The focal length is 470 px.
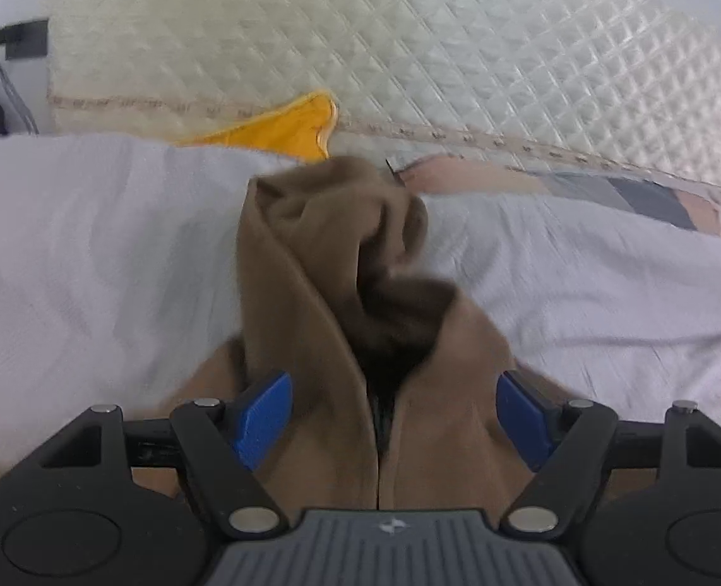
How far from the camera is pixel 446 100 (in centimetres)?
77.9

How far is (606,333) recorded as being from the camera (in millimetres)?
546

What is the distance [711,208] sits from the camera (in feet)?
2.712

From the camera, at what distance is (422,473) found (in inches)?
13.73

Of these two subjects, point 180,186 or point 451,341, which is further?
point 180,186

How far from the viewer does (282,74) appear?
0.750m

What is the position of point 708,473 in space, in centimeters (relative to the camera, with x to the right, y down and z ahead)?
(5.6, 3.1, 5.9)

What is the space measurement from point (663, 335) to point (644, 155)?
0.454 metres

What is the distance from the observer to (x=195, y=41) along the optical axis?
71.9cm

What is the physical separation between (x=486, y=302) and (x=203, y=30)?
646 mm

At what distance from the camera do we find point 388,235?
42.7 centimetres

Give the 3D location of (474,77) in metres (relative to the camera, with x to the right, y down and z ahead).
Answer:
(0.193, -0.373, 0.758)

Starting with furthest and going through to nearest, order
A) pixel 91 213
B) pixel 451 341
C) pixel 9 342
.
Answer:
1. pixel 91 213
2. pixel 9 342
3. pixel 451 341

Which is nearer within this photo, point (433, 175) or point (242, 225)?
point (242, 225)

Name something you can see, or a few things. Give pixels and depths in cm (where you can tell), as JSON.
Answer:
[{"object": "brown hoodie", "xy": [333, 316]}, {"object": "quilted cream headboard", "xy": [396, 63], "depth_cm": 74.6}]

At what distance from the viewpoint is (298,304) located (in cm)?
38.1

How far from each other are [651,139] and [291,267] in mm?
807

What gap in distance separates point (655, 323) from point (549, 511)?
63.0cm
